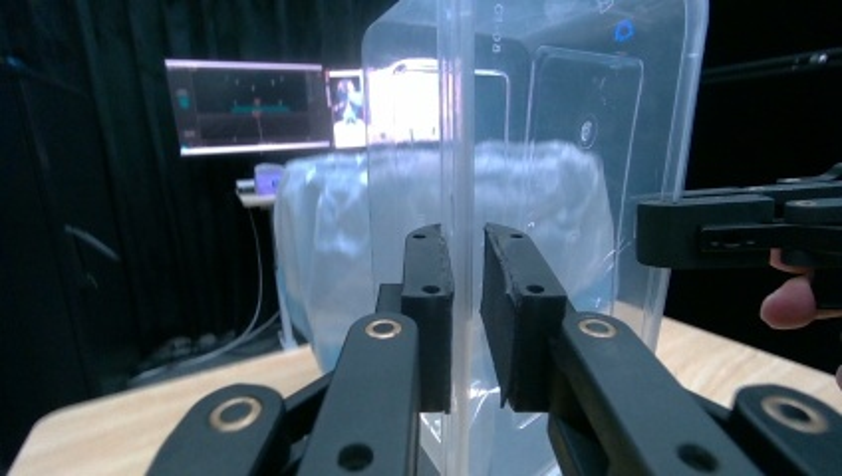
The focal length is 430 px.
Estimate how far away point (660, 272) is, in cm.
16.2
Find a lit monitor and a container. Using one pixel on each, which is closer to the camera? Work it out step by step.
Lit monitor: pixel (253, 106), depth: about 176.1 cm
Container: pixel (555, 149), depth: about 18.5 cm
Depths: 18.5 < 176.1
Answer: container
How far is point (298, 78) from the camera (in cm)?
182.5
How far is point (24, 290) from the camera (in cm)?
114.6
